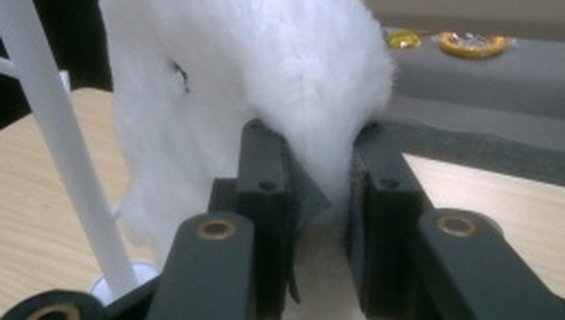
Can you tell how far the pole at 38,88 is from the camera?
Options: 51.2 cm | 24.2 cm | 108.5 cm
Answer:
24.2 cm
Is the spot at pixel 58,183 nearer to the camera than the fluffy lid at 241,44, or the other way round?
Options: the spot at pixel 58,183 | the fluffy lid at 241,44
Answer:
the fluffy lid at 241,44
Kindly provide the distance between the pole at 38,88 and the spot at pixel 25,44.
Options: 1.2 cm | 2.4 cm
Answer:
2.4 cm
What depth would a depth sensor at the camera report for the spot at pixel 423,288?
Options: 7.3 cm | 22.7 cm | 12.9 cm
Answer:
7.3 cm
distance camera the spot at pixel 25,44
Options: 22.9 cm | 74.5 cm | 41.3 cm
Answer:
22.9 cm
